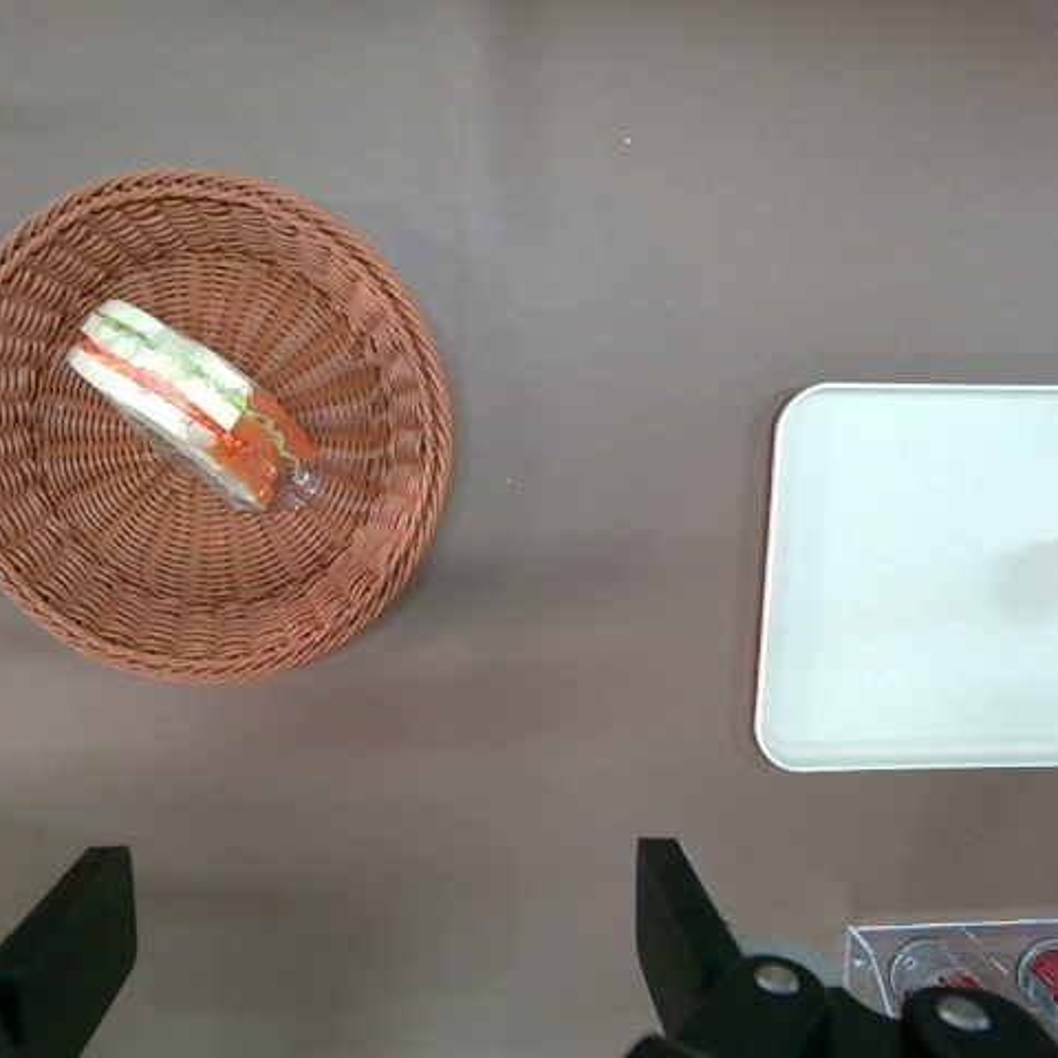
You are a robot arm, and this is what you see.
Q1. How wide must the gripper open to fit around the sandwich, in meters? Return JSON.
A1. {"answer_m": 0.058}

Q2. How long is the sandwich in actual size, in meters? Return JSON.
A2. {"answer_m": 0.165}

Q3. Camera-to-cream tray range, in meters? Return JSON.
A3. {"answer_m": 0.575}

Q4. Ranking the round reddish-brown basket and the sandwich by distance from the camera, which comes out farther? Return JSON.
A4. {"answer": "round reddish-brown basket"}

